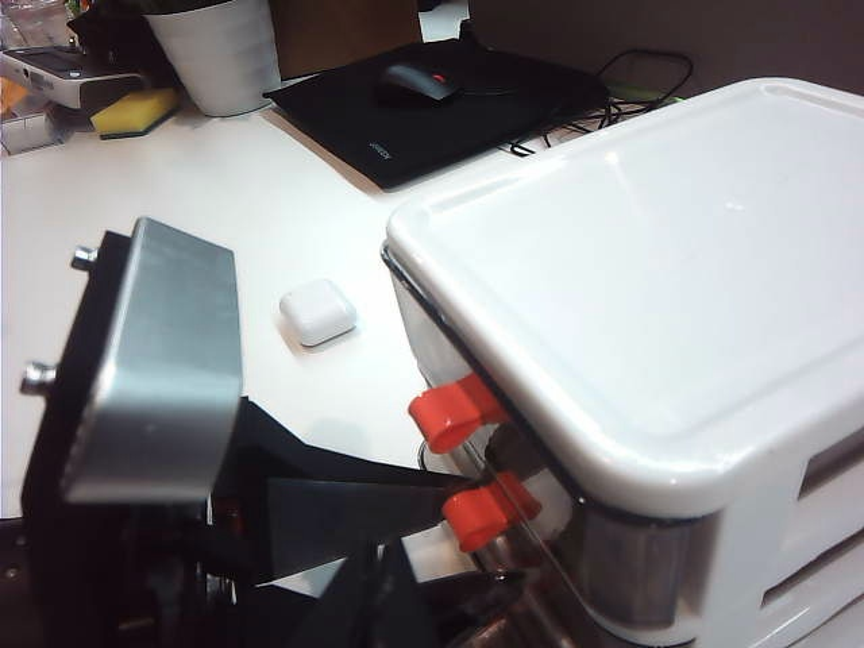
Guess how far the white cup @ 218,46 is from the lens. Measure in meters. roughly 0.787m
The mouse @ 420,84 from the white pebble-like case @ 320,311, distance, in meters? roughly 0.382m
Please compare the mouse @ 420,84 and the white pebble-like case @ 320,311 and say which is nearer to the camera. the white pebble-like case
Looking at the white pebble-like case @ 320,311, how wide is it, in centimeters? roughly 4.2cm
